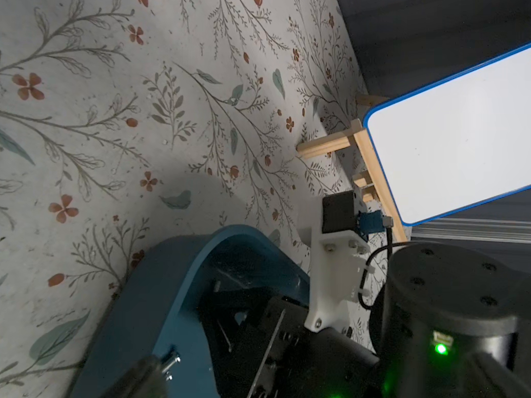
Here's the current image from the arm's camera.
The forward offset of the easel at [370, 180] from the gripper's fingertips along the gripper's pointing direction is 33.4 centimetres.
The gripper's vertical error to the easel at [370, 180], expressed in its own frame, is 12.0 centimetres down.
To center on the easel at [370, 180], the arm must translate right.
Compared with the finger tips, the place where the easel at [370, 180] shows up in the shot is higher.
